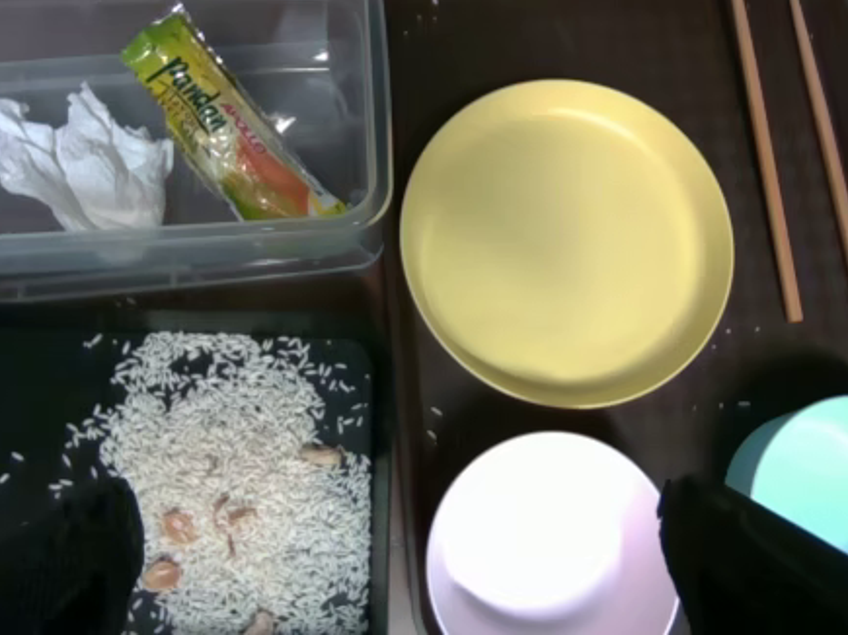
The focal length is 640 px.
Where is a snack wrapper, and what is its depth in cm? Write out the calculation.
Location: (238, 154)
Endpoints: (189, 164), (257, 109)
Apparent size = √((257 - 189)² + (164 - 109)²) = 87 px
Actual size ≈ 4.8 cm
Distance = focal length × actual size / apparent size = 640 × 4.8 / 87 = 35.3 cm
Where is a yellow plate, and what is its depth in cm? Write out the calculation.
Location: (568, 236)
Endpoints: (402, 243), (732, 243)
Apparent size = 732 - 402 = 330 px
Actual size ≈ 18.4 cm
Distance = focal length × actual size / apparent size = 640 × 18.4 / 330 = 35.7 cm
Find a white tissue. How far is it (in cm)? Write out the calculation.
Location: (90, 168)
Endpoints: (41, 199), (103, 106)
Apparent size = √((103 - 41)² + (199 - 106)²) = 112 px
Actual size ≈ 5.9 cm
Distance = focal length × actual size / apparent size = 640 × 5.9 / 112 = 33.7 cm
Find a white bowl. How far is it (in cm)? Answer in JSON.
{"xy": [544, 560], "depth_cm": 32.6}
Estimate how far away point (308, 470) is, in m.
0.331
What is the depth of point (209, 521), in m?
0.325
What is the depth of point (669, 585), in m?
0.310
